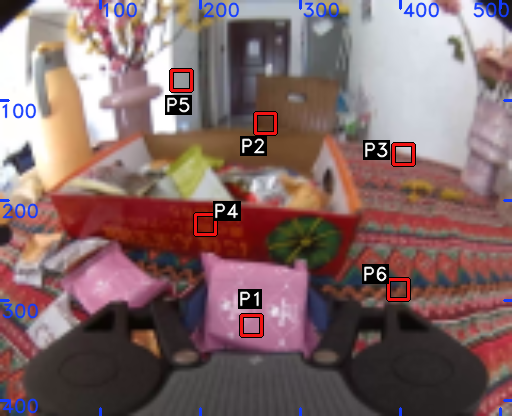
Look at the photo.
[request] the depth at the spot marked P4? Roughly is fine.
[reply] approx. 19 cm
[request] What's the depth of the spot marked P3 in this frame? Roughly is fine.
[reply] approx. 54 cm
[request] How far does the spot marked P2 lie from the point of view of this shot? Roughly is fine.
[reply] approx. 108 cm
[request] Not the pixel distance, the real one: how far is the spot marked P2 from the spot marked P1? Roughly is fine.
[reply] approx. 113 cm
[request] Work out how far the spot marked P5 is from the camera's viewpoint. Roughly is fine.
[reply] approx. 240 cm
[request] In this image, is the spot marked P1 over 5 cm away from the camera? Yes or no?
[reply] yes
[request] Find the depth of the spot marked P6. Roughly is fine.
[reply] approx. 19 cm
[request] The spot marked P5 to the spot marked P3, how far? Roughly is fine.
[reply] approx. 282 cm
